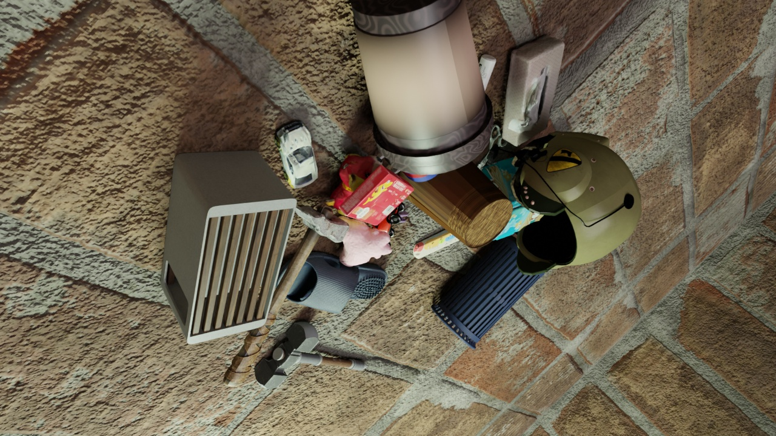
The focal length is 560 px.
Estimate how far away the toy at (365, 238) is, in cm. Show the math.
Endpoints: (341, 250), (391, 249)
Actual size ≈ 8.5 cm
Size in the image = √((391 − 341)² + (250 − 249)²) = 50 px
Distance = focal length × actual size ÷ size in the image = 560 × 8.5 ÷ 50 = 95.2 cm
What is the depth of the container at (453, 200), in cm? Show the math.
Endpoints: (410, 182), (487, 244)
Actual size ≈ 16.7 cm
Size in the image = √((487 − 410)² + (244 − 182)²) = 99 px
Distance = focal length × actual size ÷ size in the image = 560 × 16.7 ÷ 99 = 94.5 cm
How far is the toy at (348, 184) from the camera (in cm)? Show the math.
Endpoints: (373, 156), (328, 205)
Actual size ≈ 10.5 cm
Size in the image = √((373 − 328)² + (205 − 156)²) = 67 px
Distance = focal length × actual size ÷ size in the image = 560 × 10.5 ÷ 67 = 87.8 cm
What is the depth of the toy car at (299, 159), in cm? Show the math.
Endpoints: (289, 121), (306, 186)
Actual size ≈ 9.4 cm
Size in the image = √((306 − 289)² + (186 − 121)²) = 67 px
Distance = focal length × actual size ÷ size in the image = 560 × 9.4 ÷ 67 = 78.6 cm
